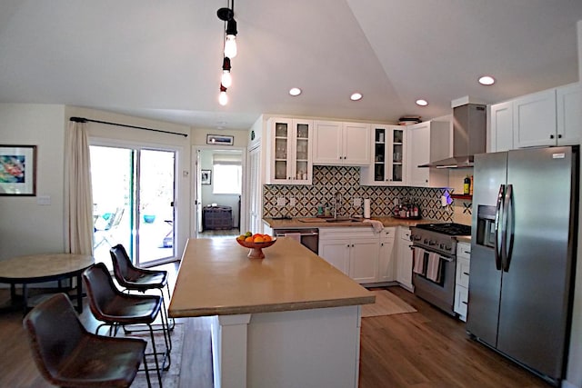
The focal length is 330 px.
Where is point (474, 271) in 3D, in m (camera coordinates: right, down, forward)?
(1.70, 0.72, 3.07)

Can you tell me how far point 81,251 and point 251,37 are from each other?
135 inches

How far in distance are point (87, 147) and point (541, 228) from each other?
4973mm

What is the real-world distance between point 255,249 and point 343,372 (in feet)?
3.25

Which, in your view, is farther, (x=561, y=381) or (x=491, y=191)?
(x=491, y=191)

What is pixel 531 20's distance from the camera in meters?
2.56

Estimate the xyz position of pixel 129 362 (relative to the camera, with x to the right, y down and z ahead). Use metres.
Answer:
(-0.78, 0.81, 1.60)

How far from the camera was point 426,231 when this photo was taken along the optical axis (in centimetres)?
392

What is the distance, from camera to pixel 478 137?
12.7ft

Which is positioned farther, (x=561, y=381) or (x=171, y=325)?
(x=171, y=325)

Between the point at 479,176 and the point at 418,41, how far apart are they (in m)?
1.40

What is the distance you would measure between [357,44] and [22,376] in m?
4.05

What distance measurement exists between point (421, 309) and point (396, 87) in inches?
106

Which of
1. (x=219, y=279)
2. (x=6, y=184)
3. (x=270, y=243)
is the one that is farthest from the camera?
(x=6, y=184)

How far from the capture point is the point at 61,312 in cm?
165

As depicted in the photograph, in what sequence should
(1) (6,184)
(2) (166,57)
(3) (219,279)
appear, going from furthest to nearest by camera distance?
(1) (6,184)
(2) (166,57)
(3) (219,279)

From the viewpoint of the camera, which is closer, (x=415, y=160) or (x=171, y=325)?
(x=171, y=325)

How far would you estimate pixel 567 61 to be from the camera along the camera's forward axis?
2861 mm

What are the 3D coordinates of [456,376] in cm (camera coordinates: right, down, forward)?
(126, 139, 252)

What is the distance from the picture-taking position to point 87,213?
4.34 m

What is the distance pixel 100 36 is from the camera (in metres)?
3.16

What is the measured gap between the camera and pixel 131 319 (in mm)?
2000

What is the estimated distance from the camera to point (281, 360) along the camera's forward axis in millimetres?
1695
